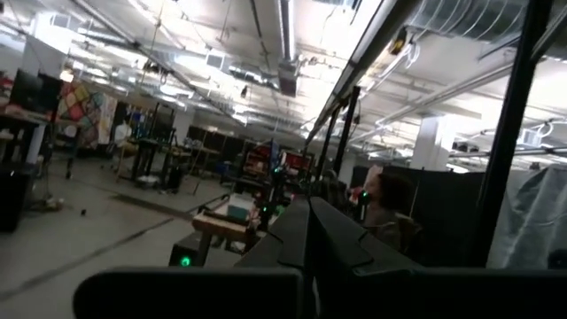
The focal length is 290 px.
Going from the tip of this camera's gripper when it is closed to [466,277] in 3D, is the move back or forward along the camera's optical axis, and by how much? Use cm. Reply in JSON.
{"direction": "back", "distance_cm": 7.4}

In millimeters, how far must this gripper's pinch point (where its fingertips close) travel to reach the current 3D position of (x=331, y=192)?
497

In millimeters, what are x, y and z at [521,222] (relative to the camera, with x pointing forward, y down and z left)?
(2209, 476, -1841)

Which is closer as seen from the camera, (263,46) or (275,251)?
(275,251)

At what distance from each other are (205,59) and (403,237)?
4546 millimetres

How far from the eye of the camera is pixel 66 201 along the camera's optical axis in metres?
3.794

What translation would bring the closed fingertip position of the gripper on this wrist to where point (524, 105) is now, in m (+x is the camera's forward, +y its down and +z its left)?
(0.514, -0.142, -0.517)

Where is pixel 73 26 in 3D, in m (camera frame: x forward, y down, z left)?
(4.838, -2.315, 3.607)

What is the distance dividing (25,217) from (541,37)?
4248mm

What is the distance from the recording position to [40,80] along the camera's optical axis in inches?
143.31

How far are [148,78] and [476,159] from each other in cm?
633.5

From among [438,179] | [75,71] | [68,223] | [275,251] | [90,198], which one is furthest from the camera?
[75,71]

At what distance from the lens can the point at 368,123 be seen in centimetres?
549.2

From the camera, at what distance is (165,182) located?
554.7 cm

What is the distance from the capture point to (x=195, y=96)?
576.1 cm

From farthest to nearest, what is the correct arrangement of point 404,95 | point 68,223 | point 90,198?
point 404,95, point 90,198, point 68,223

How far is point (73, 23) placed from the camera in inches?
190.33

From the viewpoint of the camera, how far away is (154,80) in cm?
567.3

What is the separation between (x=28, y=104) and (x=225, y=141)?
3034 mm

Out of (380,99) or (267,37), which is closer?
(267,37)

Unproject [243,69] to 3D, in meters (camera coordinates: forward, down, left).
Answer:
(5.216, -1.678, 0.766)

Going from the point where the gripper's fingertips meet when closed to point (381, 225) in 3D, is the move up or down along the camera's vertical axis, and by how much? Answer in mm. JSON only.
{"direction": "down", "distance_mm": 390}

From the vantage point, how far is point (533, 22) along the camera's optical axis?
24.52 inches

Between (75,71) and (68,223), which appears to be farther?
(75,71)

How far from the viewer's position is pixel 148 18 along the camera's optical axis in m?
4.520

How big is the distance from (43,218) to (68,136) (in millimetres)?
2496

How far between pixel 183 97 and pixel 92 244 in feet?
11.784
